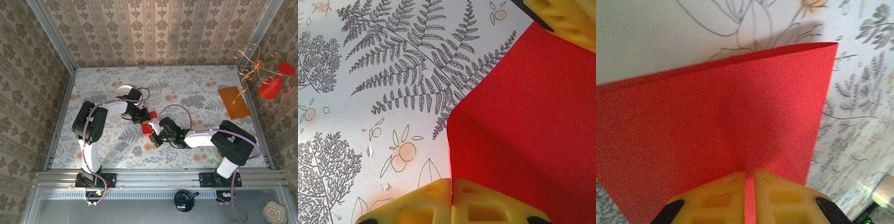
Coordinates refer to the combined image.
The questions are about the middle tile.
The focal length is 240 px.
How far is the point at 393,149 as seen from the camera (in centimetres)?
14.1

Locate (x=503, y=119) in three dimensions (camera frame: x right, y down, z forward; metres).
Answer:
(0.029, 0.004, 0.125)

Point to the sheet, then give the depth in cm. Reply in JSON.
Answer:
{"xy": [558, 148], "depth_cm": 11.2}

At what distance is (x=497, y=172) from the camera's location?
0.391 ft

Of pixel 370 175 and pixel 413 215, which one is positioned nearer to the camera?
pixel 413 215

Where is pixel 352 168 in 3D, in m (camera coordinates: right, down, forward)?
(-0.056, 0.033, 0.146)

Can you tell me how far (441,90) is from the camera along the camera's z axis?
0.144 metres

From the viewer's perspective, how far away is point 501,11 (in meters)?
0.149

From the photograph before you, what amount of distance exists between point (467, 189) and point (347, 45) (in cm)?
14.7

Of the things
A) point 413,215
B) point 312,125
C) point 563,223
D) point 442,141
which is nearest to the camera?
point 413,215

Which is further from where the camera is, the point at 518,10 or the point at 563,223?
the point at 518,10

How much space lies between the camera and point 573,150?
0.360 ft

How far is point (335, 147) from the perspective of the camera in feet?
0.506

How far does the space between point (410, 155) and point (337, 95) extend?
0.237ft

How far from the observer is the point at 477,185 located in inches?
3.31

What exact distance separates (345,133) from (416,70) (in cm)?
6.0

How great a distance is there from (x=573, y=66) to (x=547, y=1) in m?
0.037

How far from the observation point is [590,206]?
0.336 ft
